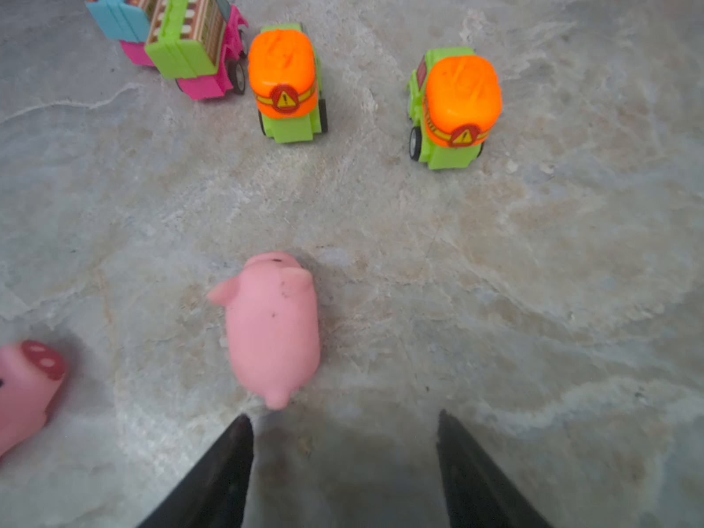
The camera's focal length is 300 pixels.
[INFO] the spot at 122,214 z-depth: 5.0 inches.
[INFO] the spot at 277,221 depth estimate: 5.1 inches.
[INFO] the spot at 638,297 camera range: 4.8 inches.
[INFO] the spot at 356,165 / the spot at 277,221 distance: 1.7 inches.
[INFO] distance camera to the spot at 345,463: 4.0 inches.
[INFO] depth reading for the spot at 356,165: 5.4 inches.
